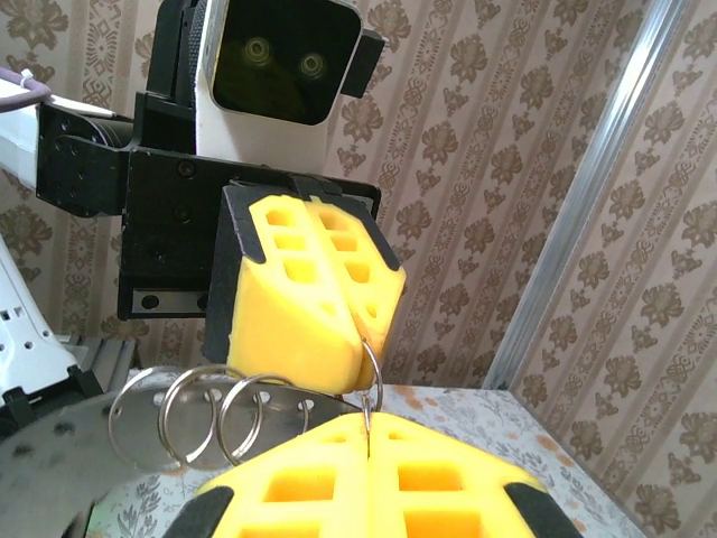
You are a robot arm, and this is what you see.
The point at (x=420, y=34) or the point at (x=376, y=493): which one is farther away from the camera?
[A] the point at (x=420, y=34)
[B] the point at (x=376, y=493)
A

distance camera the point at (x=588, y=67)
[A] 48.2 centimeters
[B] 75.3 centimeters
B

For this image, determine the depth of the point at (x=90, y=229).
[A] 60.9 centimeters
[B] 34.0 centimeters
A

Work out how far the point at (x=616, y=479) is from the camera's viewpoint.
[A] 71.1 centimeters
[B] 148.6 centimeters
A

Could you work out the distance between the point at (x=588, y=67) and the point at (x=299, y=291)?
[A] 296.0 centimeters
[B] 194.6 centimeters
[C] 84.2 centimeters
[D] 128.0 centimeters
C

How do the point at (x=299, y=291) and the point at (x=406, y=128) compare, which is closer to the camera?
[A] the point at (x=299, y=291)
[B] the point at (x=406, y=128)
A

